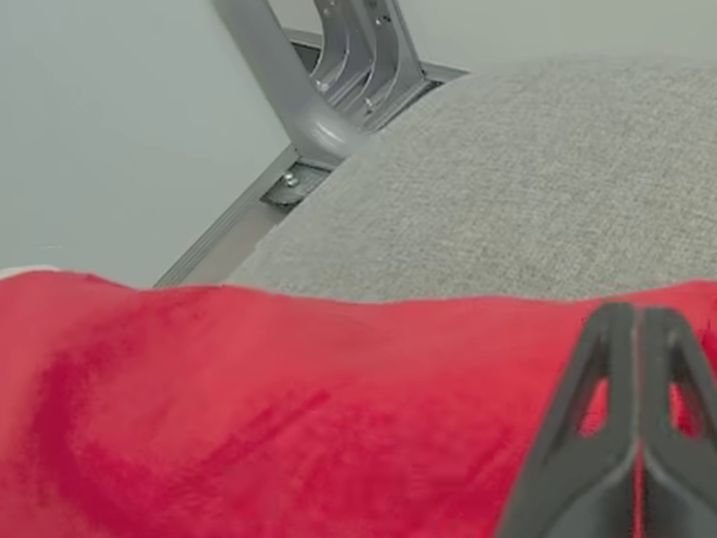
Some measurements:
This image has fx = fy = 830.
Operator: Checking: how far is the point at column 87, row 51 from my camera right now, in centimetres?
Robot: 63.1 cm
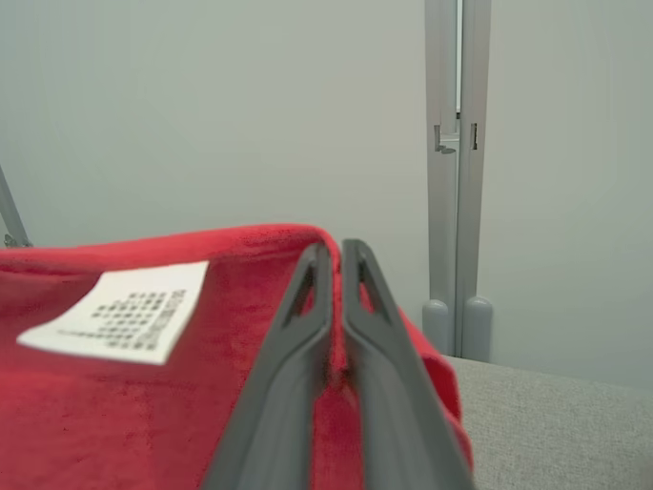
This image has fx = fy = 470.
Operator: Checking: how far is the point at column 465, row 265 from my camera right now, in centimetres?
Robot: 66.0 cm
